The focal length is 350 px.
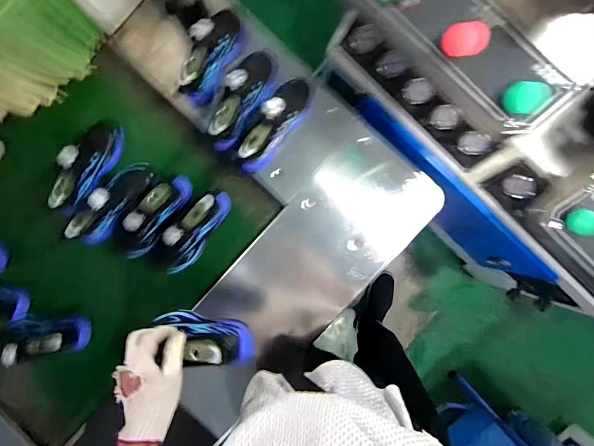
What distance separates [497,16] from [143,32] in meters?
0.658

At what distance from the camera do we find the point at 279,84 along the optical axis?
721mm

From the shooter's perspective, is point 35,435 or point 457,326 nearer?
point 35,435

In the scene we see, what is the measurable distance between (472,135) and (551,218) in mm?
232

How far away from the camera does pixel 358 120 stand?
75.4 cm

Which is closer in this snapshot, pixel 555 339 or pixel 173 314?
pixel 173 314

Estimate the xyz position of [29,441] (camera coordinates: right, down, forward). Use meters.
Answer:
(-0.606, 0.495, 0.767)

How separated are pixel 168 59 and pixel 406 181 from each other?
579 mm

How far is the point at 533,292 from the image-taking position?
1026mm

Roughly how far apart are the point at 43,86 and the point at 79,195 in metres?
0.229

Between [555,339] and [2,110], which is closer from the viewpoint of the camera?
[2,110]

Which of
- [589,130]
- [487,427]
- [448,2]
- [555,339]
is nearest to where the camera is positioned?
[448,2]

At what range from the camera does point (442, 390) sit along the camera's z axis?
4.496ft

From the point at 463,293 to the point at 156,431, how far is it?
4.043ft

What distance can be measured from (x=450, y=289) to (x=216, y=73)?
1158 millimetres

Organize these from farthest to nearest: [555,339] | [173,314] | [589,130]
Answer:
[555,339]
[589,130]
[173,314]

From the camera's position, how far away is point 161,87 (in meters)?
0.765

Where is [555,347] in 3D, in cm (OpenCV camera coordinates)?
(115.4, 55.9, 166.3)

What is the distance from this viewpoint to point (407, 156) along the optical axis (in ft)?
2.898

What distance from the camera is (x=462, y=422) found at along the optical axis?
1.304 metres

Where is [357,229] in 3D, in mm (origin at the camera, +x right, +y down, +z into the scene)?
(128, 14, 769)

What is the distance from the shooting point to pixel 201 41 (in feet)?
2.132

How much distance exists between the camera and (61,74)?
700 mm
